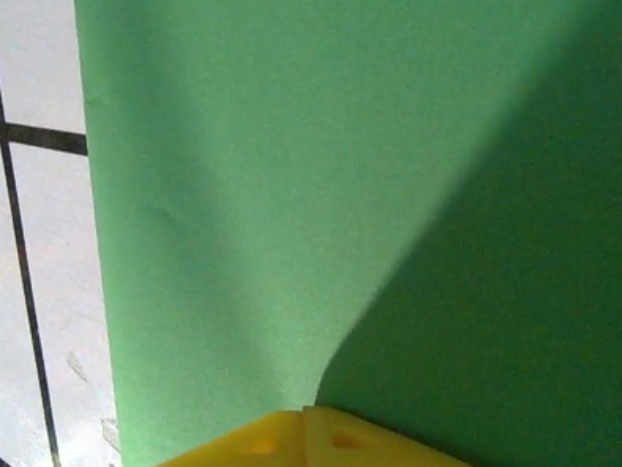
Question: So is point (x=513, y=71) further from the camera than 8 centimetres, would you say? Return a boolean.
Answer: false

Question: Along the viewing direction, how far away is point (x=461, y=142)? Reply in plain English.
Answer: Point (x=461, y=142) is at a depth of 6.8 centimetres.

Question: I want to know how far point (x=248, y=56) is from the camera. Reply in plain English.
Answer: The z-distance from the camera to point (x=248, y=56) is 8.2 centimetres.

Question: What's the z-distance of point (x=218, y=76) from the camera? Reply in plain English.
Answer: Along the camera's viewing axis, point (x=218, y=76) is 8.7 centimetres out.

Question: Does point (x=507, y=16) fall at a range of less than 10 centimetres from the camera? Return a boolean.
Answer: true

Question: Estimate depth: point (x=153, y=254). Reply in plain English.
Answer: Point (x=153, y=254) is at a depth of 10.6 centimetres.

